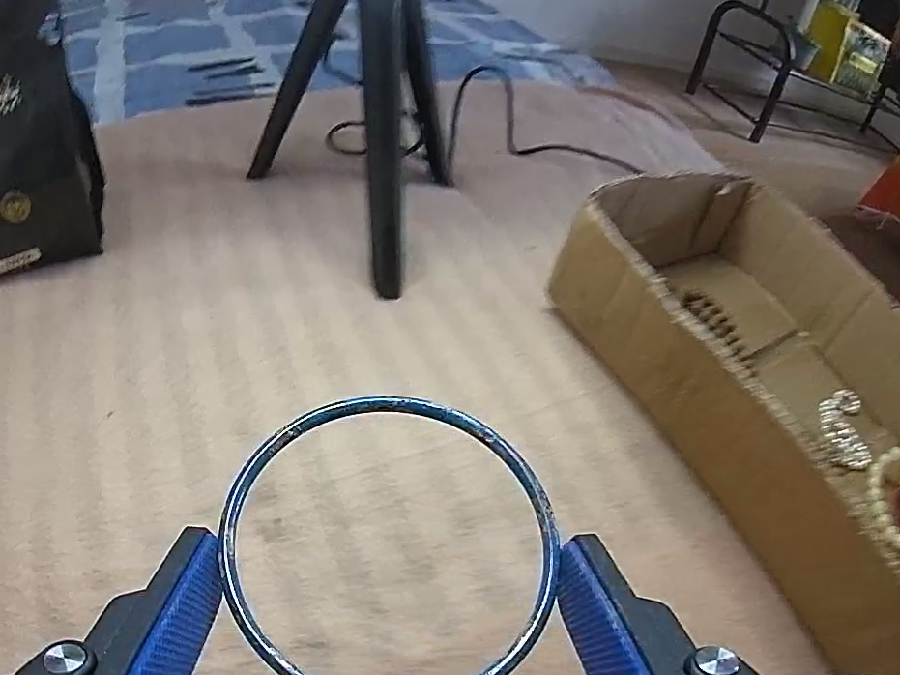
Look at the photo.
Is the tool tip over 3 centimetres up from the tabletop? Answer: Yep
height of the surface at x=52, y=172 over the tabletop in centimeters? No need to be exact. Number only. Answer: 6
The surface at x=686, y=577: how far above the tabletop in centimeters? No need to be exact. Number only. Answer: 0
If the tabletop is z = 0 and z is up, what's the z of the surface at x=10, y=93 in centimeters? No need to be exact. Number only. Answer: 10
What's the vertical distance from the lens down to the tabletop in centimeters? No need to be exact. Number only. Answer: 19
